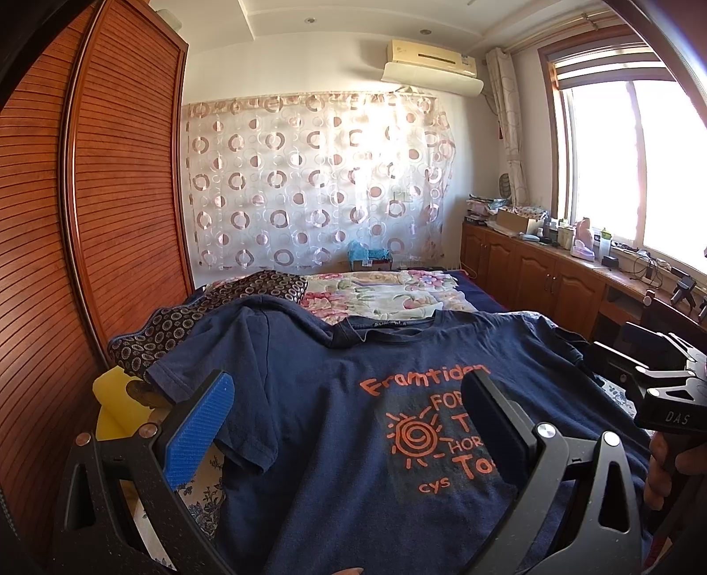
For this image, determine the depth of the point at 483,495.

About 6.9 in

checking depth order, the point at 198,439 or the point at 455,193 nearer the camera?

The point at 198,439

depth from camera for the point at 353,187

About 81.4 in

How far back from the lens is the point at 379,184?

About 82.1 in

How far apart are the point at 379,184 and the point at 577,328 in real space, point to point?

About 69.0 in

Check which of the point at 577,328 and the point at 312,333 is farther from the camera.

The point at 577,328

